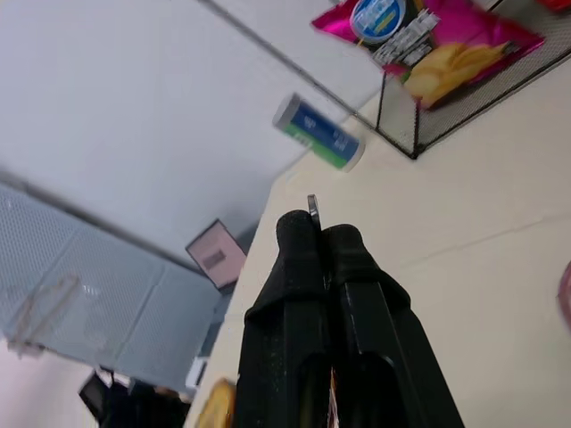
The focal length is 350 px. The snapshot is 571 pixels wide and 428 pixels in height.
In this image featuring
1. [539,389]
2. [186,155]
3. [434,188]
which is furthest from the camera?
[186,155]

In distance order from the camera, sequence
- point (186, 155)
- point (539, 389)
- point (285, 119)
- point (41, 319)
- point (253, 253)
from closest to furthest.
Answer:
point (539, 389), point (285, 119), point (253, 253), point (186, 155), point (41, 319)

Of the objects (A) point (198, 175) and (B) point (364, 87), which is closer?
(B) point (364, 87)

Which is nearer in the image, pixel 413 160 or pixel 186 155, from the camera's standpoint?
pixel 413 160

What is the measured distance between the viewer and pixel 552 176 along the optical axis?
0.261 m

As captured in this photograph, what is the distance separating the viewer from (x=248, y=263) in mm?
752

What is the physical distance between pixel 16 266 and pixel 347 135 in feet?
4.201

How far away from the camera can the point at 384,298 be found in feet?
0.231

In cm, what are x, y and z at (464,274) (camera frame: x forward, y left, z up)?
(28.4, -14.8, -4.7)

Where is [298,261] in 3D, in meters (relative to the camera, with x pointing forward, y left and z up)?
(0.075, -0.004, -0.010)

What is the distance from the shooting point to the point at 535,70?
0.325 metres

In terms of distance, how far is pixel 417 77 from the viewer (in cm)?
37.5

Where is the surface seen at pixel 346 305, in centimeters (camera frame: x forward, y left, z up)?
(6.4, -1.2, -1.6)

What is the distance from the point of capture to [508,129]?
32.2 centimetres

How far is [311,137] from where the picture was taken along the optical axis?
21.16 inches

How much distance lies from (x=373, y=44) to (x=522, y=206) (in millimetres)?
207

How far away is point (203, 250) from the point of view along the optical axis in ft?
3.893

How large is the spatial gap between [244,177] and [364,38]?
623 mm

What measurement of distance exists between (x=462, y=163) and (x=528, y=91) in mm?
84

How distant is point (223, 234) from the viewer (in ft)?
3.503

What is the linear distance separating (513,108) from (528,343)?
0.222 m

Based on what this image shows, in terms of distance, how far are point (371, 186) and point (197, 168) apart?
608 mm

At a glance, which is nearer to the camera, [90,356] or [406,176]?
[406,176]
